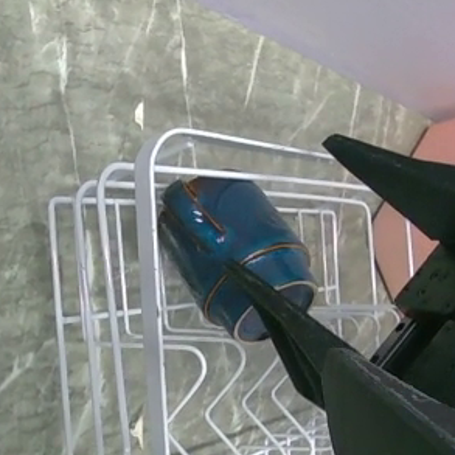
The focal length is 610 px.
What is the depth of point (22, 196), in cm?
32.5
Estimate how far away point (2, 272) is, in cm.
31.7
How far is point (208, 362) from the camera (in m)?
0.425
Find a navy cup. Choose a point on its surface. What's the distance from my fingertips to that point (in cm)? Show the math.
Where the fingertips would meet: pixel (152, 362), depth ≈ 14.9 cm
Navy cup: pixel (215, 219), depth ≈ 30.7 cm
Forward = object depth − fingertip depth = 30.7 − 14.9 = 15.8 cm
Right of the fingertips ≈ 2.5 cm
Down from the fingertips ≈ -5.3 cm
Distance = √(forward² + right² + down²) = √(15.8² + 2.5² + (-5.3)²) = 16.9 cm
